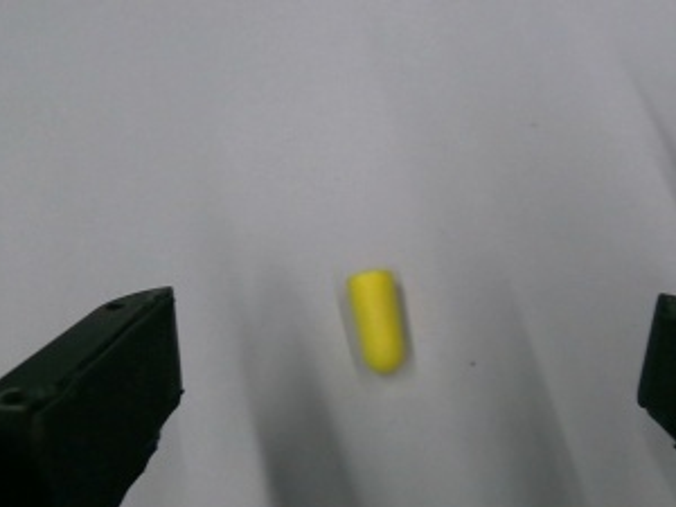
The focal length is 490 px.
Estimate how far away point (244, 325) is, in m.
0.131
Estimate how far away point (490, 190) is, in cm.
14.0
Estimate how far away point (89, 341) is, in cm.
6.9
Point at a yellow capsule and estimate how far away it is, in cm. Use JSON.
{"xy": [377, 321], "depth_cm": 11.9}
